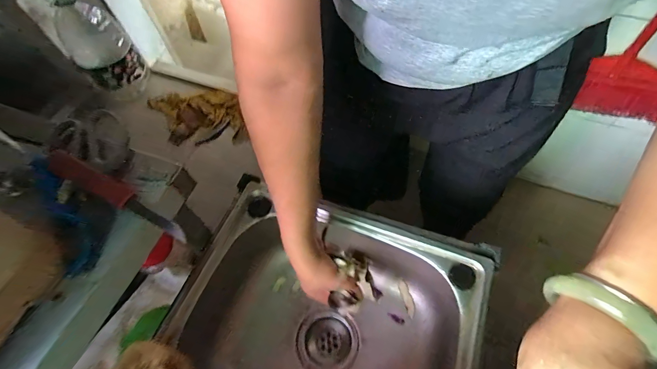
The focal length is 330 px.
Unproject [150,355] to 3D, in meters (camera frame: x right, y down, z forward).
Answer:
(-0.219, 0.212, 0.423)

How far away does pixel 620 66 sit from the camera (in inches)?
29.93

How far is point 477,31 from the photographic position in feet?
0.799

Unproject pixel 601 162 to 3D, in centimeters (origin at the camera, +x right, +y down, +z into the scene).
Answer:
(86.5, -7.0, 101.1)

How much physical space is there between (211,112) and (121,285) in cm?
125.7

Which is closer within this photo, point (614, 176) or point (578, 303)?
point (578, 303)

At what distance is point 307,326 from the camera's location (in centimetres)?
61.9

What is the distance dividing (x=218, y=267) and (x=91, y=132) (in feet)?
0.849

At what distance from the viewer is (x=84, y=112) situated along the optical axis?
1435 mm

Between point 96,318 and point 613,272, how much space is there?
463 mm

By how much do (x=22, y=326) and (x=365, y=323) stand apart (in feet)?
1.538

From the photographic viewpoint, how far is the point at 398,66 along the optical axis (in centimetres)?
38.8

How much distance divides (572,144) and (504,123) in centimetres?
76.0

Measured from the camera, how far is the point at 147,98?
165.9 centimetres

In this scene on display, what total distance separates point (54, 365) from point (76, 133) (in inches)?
10.37

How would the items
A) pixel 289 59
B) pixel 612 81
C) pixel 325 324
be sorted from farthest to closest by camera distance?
pixel 612 81 > pixel 325 324 > pixel 289 59

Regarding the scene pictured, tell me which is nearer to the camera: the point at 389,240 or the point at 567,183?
the point at 389,240

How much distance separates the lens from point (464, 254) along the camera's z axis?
0.504m

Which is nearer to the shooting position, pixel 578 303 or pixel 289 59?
pixel 578 303

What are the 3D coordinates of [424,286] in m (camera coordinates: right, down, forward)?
(0.177, 0.187, 0.603)

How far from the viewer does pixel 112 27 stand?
1.452 m

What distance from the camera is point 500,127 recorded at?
20.08 inches

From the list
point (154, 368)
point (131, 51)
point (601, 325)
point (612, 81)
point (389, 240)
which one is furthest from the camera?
point (131, 51)
